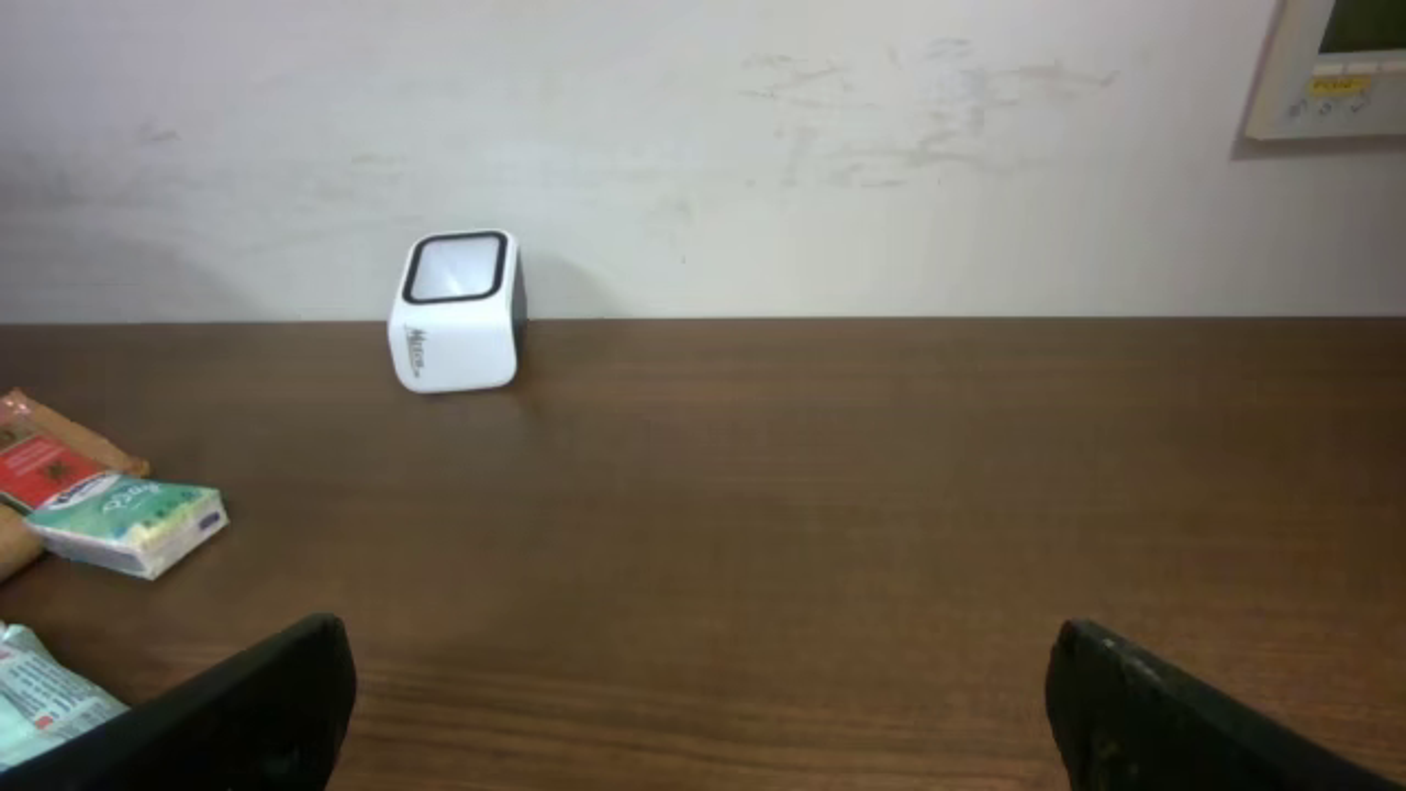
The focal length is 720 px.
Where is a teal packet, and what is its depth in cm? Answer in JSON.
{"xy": [124, 524], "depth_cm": 36.2}
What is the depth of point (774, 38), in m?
0.518
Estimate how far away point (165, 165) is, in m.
0.625
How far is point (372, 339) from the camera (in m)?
0.632
